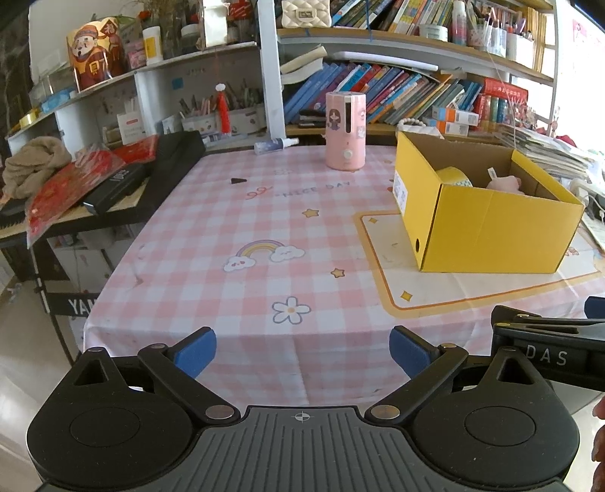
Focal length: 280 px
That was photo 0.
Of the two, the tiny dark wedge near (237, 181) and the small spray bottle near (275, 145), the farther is the small spray bottle.
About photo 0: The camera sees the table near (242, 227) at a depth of 42.3 cm.
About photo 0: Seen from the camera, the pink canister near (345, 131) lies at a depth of 51.8 cm.
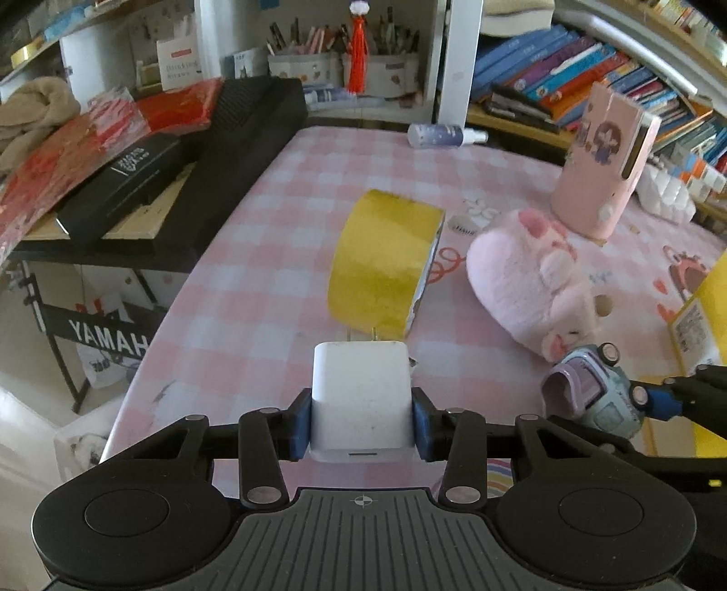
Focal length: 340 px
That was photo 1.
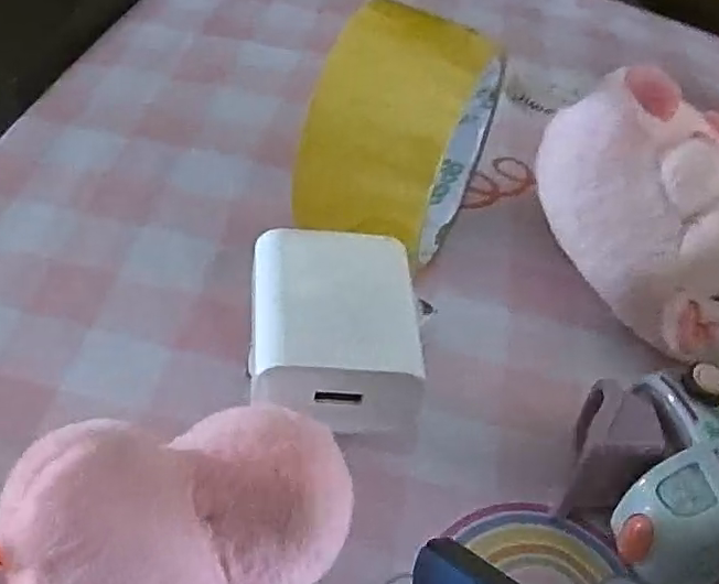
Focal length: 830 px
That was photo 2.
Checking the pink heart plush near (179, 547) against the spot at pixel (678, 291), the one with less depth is the pink heart plush near (179, 547).
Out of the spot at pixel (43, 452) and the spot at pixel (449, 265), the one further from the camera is the spot at pixel (449, 265).
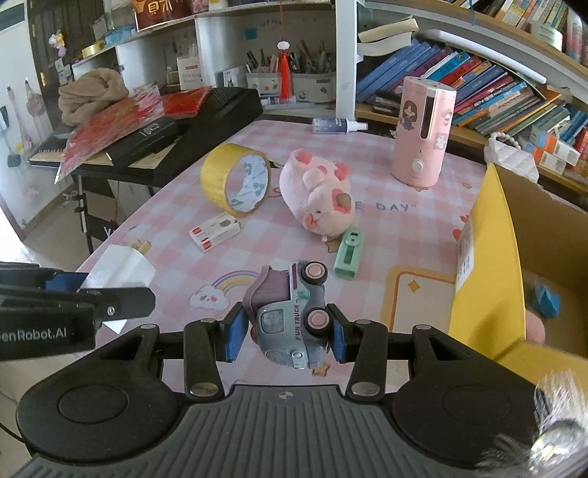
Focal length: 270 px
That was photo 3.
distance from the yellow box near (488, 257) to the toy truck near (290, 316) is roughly 17.6 cm
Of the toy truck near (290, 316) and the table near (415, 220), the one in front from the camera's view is the toy truck.
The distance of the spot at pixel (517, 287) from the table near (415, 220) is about 23.4 cm.
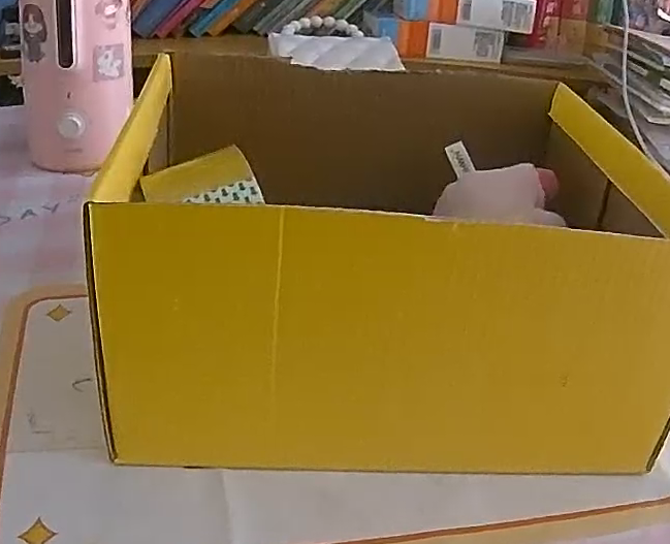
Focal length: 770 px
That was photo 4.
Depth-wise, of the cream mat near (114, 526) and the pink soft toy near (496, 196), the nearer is the cream mat.
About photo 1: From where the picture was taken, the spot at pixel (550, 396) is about 16.4 cm away.
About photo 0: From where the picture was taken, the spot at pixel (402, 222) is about 41.4 cm away.
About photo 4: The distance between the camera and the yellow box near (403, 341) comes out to 28.2 cm.
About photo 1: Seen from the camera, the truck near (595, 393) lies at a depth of 13.9 cm.
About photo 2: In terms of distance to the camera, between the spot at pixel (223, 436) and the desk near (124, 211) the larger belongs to the desk near (124, 211).
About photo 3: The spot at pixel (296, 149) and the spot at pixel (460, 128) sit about 41.2 cm from each other.
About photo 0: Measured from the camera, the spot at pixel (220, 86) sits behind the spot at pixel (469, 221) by 33.7 cm.
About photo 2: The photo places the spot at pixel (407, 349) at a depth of 21.3 cm.
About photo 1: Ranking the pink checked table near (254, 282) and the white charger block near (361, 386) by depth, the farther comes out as the pink checked table.
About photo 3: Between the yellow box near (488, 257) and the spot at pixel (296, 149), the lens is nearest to the yellow box near (488, 257).
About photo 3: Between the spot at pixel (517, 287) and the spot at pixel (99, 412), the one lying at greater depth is the spot at pixel (517, 287).
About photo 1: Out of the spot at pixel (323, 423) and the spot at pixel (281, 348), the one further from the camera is the spot at pixel (281, 348).
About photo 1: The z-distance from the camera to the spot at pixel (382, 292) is 16.2 cm.
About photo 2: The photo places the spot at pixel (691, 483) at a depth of 20.2 cm.
